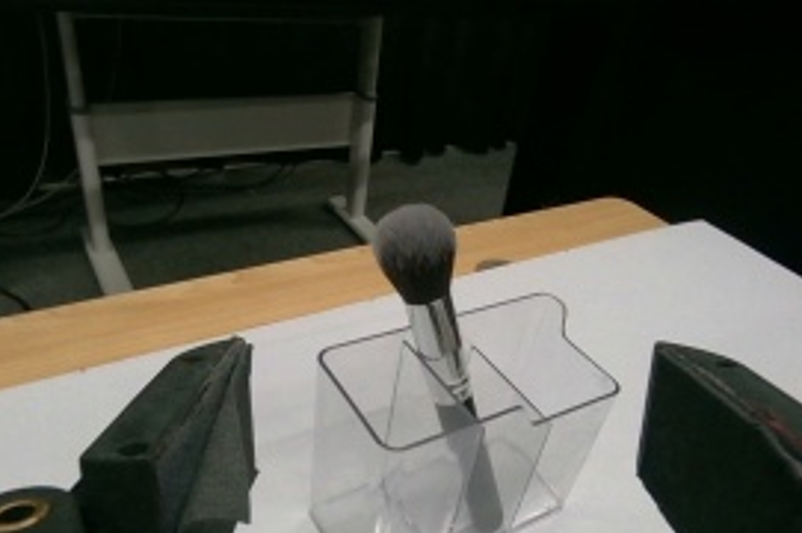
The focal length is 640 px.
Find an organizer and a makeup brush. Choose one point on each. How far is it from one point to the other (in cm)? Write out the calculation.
Organizer: at (433, 478), depth ≈ 25.0 cm
Makeup brush: at (412, 244), depth ≈ 24.4 cm
Gap across the image ≈ 9.0 cm
Depth gap = 25.0 - 24.4 = 0.6 cm
Straight-line distance = √(gap across the image² + depth gap²) = √(9.0² + 0.6²) = 9.0 cm
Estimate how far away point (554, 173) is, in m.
1.445
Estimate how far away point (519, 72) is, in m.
2.503
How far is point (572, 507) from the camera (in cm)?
34.6
